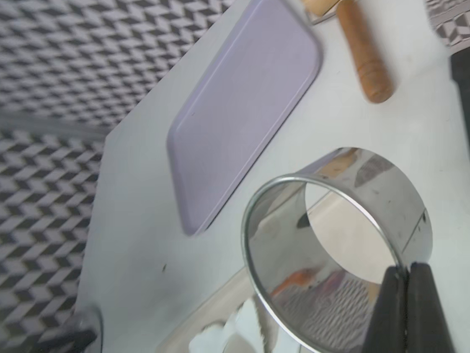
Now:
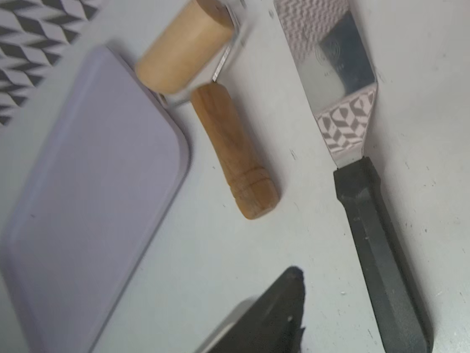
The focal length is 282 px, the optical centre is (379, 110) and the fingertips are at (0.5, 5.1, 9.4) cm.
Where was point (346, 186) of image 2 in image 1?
[462, 63]
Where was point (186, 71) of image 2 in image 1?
out of view
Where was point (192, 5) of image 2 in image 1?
out of view
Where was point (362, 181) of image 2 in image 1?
out of view
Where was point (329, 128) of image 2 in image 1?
[447, 29]
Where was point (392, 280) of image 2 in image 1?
out of view
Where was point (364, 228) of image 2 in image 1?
out of view
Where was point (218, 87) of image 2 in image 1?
[356, 4]
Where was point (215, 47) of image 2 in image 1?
out of view
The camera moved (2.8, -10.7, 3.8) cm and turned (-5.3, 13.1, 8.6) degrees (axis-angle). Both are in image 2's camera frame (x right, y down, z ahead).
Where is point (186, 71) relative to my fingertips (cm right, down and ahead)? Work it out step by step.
Same point in image 1: out of view, so can't triangulate
Depth by eye ≈ 25.8 cm
Right of the camera ≈ -17.8 cm
Down from the camera ≈ -3.3 cm
From the fingertips = (right, down, depth) − fingertips = (-17.8, -3.3, 25.8) − (0.5, 5.1, 9.4) = (-18.3, -8.4, 16.4) cm
Between the fingers? no
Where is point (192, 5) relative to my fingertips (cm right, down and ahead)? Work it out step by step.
Same point in image 1: out of view, so can't triangulate
Depth by eye ≈ 24.0 cm
Right of the camera ≈ -16.0 cm
Down from the camera ≈ -8.4 cm
From the fingertips = (right, down, depth) − fingertips = (-16.0, -8.4, 24.0) − (0.5, 5.1, 9.4) = (-16.5, -13.5, 14.6) cm
Between the fingers? no
